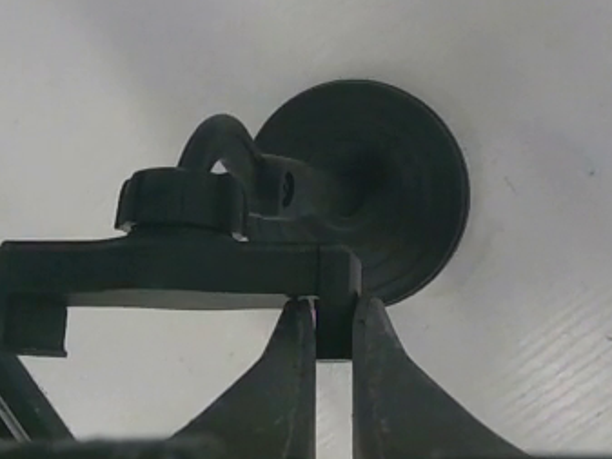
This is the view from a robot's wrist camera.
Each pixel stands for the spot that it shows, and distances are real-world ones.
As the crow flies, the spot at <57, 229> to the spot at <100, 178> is 0.039 m.
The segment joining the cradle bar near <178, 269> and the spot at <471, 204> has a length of 0.223 m.
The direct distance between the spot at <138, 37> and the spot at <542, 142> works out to 0.215 m.
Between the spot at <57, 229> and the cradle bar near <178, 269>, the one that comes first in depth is the cradle bar near <178, 269>.
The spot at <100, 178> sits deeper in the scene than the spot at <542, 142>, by 0.059 m.
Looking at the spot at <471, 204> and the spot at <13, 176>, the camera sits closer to the spot at <471, 204>.
